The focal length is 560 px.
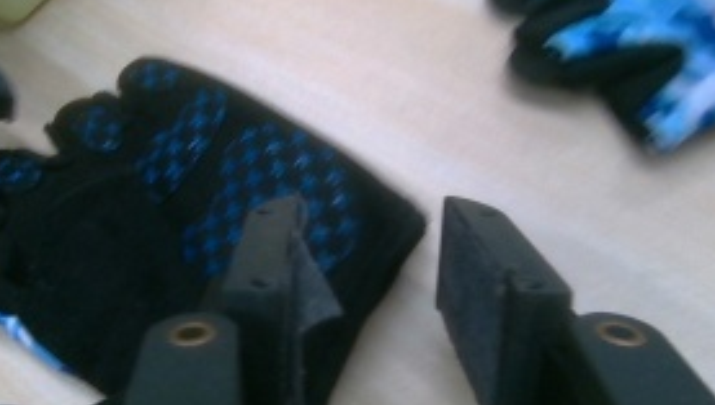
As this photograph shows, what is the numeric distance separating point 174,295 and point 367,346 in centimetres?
4.4

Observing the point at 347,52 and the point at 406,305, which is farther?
the point at 347,52

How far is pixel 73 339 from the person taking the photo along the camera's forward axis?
0.396ft

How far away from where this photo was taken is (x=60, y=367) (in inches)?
4.99

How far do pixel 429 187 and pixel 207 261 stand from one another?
0.190 ft

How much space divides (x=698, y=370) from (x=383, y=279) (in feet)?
0.21

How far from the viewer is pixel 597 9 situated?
0.469 ft

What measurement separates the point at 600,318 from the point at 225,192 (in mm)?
92

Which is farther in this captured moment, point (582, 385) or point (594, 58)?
point (594, 58)

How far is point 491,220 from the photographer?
0.298 ft

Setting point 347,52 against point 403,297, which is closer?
point 403,297

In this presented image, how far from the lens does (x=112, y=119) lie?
6.27 inches

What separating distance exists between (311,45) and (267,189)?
2.22 inches

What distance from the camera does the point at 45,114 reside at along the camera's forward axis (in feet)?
0.57

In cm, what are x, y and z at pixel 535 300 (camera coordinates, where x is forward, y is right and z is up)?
(7.2, 2.2, -1.2)

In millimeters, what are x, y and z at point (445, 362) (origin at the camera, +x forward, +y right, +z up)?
(122, 19, -35)

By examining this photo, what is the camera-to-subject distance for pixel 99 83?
17.7 cm

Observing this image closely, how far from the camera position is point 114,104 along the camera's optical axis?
0.16 metres

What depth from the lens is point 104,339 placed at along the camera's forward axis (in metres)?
0.11

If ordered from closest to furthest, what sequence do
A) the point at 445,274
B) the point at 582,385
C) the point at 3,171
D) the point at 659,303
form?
the point at 582,385 → the point at 445,274 → the point at 659,303 → the point at 3,171

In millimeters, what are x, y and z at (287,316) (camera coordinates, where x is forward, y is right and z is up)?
(75, -9, -15)

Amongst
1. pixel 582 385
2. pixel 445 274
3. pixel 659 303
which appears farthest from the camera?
pixel 659 303
